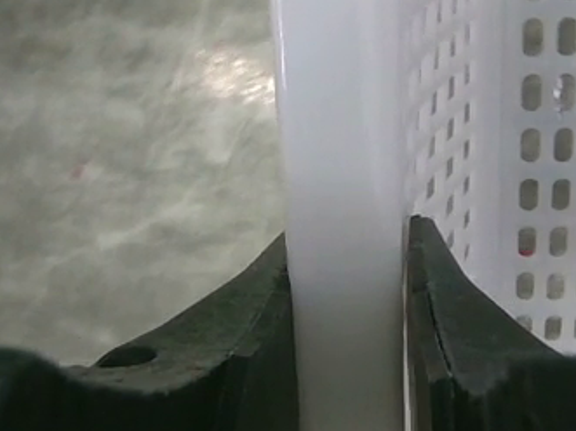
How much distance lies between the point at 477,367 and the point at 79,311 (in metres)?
0.210

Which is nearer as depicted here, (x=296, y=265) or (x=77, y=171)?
(x=296, y=265)

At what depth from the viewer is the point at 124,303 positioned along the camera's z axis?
25.3cm

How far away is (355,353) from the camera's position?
11.0 centimetres

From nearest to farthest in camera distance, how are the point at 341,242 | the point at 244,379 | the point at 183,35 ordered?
the point at 244,379, the point at 341,242, the point at 183,35

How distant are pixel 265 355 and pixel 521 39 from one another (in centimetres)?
14.2

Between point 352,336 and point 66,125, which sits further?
point 66,125

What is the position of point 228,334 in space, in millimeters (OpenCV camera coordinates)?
(-7, 14, 88)

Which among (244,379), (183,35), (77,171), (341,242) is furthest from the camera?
(77,171)

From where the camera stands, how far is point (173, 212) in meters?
0.235

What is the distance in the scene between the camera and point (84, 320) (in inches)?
10.21

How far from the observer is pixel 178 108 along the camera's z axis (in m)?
0.220

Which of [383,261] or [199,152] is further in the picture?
[199,152]

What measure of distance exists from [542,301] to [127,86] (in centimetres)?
14.9

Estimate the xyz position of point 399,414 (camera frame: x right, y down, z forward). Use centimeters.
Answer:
(1.8, 3.2, 11.2)

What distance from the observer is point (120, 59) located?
0.714 ft

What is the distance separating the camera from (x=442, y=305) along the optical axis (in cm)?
9.4

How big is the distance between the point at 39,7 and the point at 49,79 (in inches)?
0.87

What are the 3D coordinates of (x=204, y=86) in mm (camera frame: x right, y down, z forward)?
(-26, -41, 216)

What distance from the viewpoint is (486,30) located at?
187 millimetres

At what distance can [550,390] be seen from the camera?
0.032 m

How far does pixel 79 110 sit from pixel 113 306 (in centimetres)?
7.1

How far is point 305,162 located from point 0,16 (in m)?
0.159
